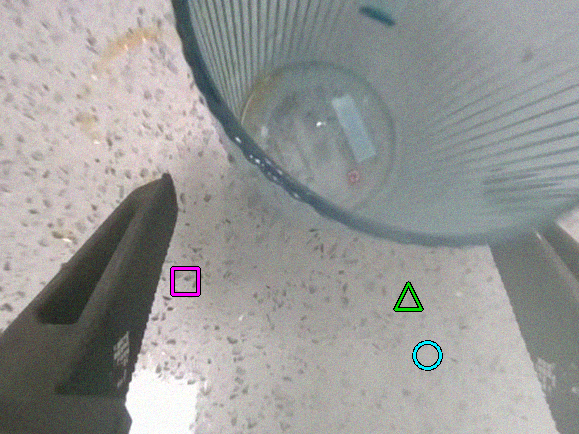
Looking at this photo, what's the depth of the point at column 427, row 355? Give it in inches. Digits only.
6.8
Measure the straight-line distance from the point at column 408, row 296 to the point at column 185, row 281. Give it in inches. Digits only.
3.5
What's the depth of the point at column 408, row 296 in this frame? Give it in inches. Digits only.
6.8
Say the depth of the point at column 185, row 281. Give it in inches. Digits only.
6.4
